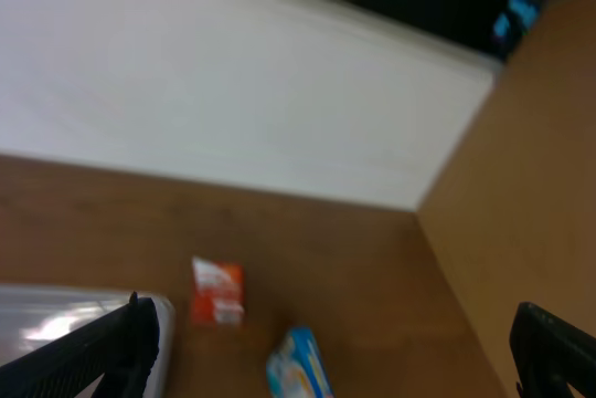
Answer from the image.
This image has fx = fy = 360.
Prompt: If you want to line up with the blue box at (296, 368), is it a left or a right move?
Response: left

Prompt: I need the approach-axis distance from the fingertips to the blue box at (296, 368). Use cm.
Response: 22.5

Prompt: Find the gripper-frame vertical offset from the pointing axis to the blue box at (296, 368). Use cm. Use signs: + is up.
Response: -28.4

